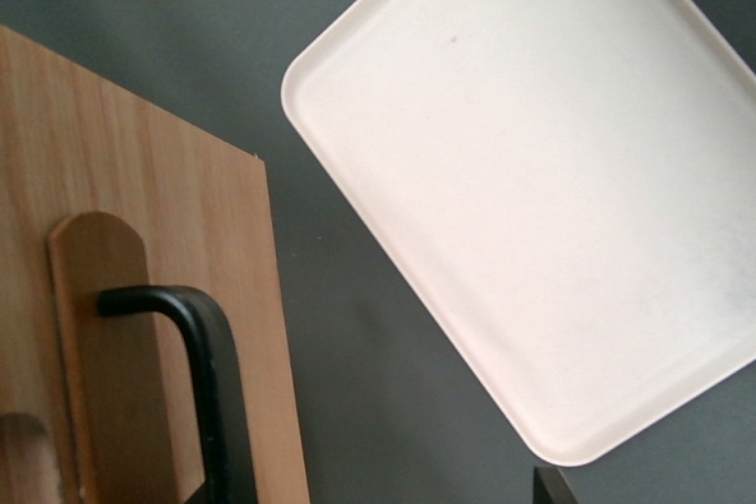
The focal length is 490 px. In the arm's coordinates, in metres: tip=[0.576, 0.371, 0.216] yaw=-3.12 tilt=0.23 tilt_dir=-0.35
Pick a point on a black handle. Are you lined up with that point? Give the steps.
Black handle: pixel (219, 384)
Spot straight below the gripper: (466, 360)
Gap right in the image ≈ -0.031 m
Gap up in the image ≈ 0.036 m, ignoring height (the point only appears below the landing spot because of the viewpoint)
Image right, in the arm's axes = (cos(yaw), sin(yaw)) = (cos(-3.12), sin(-3.12)) = (-1.000, -0.022)
Image up, in the arm's axes = (-sin(yaw), cos(yaw)) = (0.022, -1.000)
Move = gap right * image right + gap up * image up = -0.031 * (-1.000, -0.022) + 0.036 * (0.022, -1.000) = (0.032, -0.035) m
New position = tip + move = (0.576, 0.371) + (0.032, -0.035) = (0.608, 0.336) m
Distance to move = sqrt(0.032^2 + (-0.035)^2) = 0.047 m
Lined up (within 0.02 m)? 0.047 >= 0.02, so no
